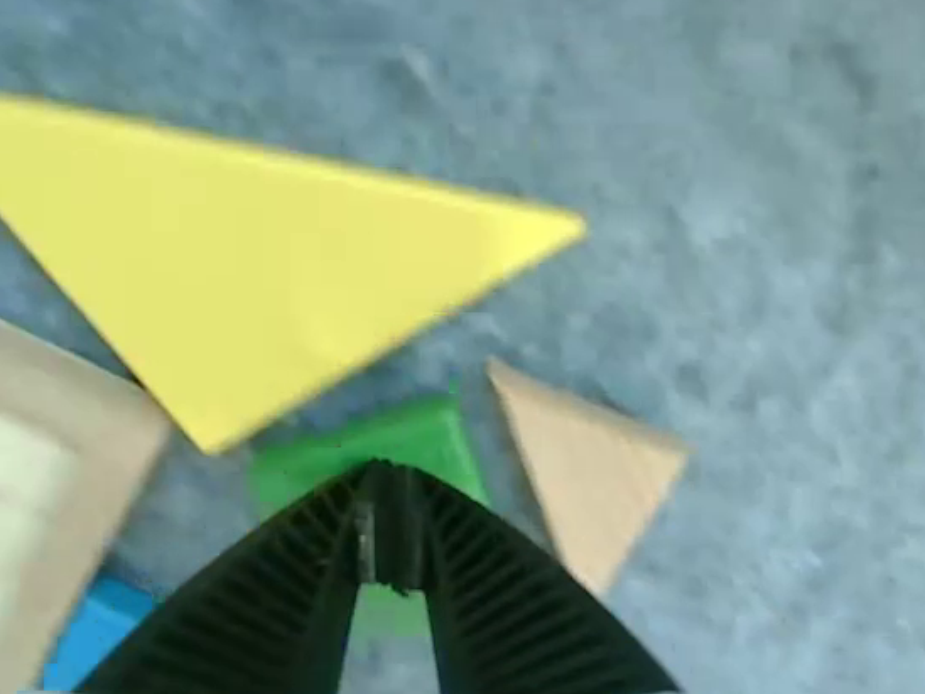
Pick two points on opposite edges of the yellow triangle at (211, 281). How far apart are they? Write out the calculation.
Actual size ≈ 4.4 cm
Edge pixels: (182, 424), (241, 143)
Apparent size = √((241 - 182)² + (424 - 143)²) = 287 px
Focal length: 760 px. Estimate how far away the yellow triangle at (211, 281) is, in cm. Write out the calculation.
Distance from the camera = focal length · actual size / apparent size = 760 · 4.4 / 287 = 11.7 cm
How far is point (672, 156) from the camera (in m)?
0.112
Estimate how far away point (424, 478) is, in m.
0.118
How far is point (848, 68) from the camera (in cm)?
10.9
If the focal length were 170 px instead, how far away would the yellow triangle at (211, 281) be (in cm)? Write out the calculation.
Distance from the camera = focal length · actual size / apparent size = 170 · 4.4 / 287 = 2.6 cm
